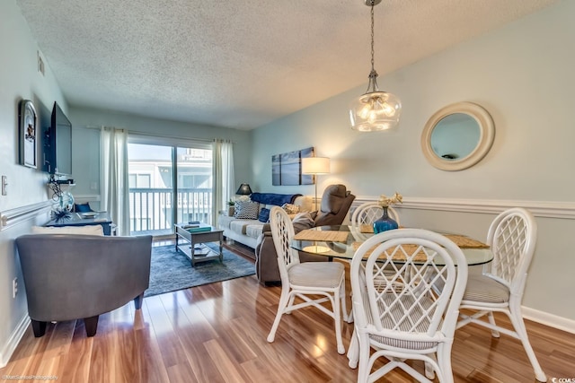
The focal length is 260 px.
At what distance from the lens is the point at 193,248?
3.47 m

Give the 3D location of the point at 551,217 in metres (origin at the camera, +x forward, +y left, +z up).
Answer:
(2.04, -2.04, -0.20)

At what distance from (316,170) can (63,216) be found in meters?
3.07

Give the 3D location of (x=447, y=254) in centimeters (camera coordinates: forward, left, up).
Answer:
(107, -65, -25)

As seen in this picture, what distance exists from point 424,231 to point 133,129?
536 cm

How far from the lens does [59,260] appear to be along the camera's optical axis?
176cm

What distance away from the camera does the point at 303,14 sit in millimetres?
2074

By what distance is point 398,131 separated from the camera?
3.10m

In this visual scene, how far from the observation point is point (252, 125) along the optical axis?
19.0ft

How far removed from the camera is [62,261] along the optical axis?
1770 millimetres

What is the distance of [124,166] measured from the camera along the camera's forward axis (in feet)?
15.6

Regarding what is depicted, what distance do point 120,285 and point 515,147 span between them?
3.37 m

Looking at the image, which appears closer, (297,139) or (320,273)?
(320,273)

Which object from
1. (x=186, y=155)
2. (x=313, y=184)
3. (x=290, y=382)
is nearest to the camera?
(x=290, y=382)

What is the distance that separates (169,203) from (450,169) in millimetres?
5086

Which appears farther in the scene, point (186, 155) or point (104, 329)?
point (186, 155)

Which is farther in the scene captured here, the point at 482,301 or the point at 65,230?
the point at 65,230

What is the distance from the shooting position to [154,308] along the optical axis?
7.66ft

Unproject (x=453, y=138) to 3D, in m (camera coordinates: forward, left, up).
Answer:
(2.60, -1.63, 0.52)

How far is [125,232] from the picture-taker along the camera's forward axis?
461 cm

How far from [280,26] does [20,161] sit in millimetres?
2280

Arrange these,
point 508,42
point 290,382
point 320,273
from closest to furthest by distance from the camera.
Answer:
point 290,382, point 320,273, point 508,42

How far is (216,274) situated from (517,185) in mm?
3129
